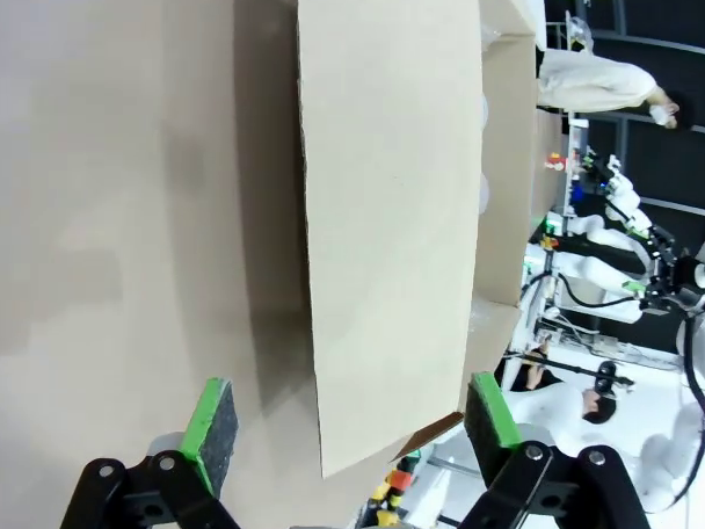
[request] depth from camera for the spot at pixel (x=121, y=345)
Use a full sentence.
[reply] The distance from the camera to the spot at pixel (x=121, y=345) is 17.4 cm.
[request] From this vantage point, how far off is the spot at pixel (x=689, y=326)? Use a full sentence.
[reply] From the lens, the spot at pixel (x=689, y=326) is about 59.0 cm away.
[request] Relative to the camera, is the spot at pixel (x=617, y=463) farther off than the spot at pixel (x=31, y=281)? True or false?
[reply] false
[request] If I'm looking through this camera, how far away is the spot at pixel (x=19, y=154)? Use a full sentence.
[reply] The camera sees the spot at pixel (x=19, y=154) at a depth of 12.1 cm.
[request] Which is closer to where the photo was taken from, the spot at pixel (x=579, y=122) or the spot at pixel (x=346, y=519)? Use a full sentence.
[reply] Weighing the spot at pixel (x=579, y=122) against the spot at pixel (x=346, y=519) for camera distance, the nearer is the spot at pixel (x=346, y=519).
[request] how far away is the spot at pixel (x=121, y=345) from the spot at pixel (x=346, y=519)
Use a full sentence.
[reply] Between the spot at pixel (x=346, y=519) and the spot at pixel (x=121, y=345), the distance is 36.5 cm.
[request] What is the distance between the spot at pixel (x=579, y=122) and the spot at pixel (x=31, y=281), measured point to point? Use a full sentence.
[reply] The real-world distance between the spot at pixel (x=579, y=122) and the spot at pixel (x=31, y=281) is approximately 479.9 cm.
